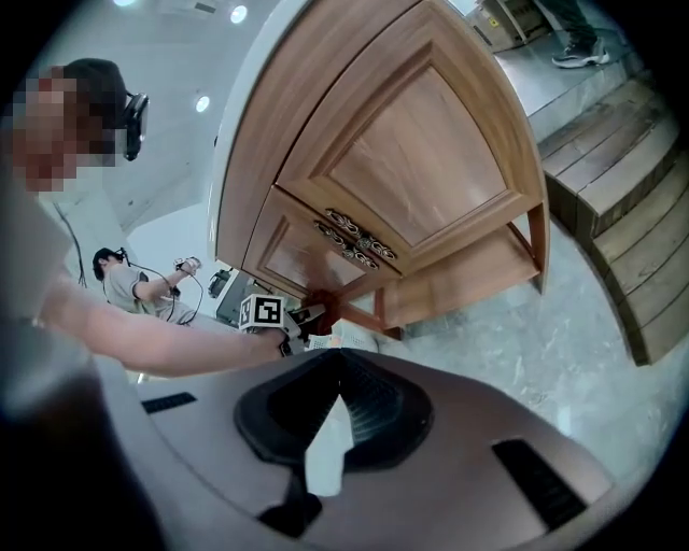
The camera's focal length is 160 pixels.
between pixel 477,267 and the wooden sink cabinet @ 419,141 which is further from camera
Answer in JSON. -> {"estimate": "pixel 477,267"}
between pixel 455,243 and the cloth @ 319,305 which is further from camera
Answer in JSON. -> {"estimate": "cloth @ 319,305"}
between pixel 388,187 and pixel 308,248 which is further from camera
Answer in JSON. -> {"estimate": "pixel 308,248"}
between pixel 287,333 and pixel 441,331 which is further from camera
Answer in JSON. -> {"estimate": "pixel 441,331"}
What's the depth of pixel 241,260 in this frame in inches? Answer in JSON. -> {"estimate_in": 13.5}
What's the 3D distance pixel 287,333 to the cloth @ 319,305 in inches? Answer in JSON. -> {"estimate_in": 4.2}
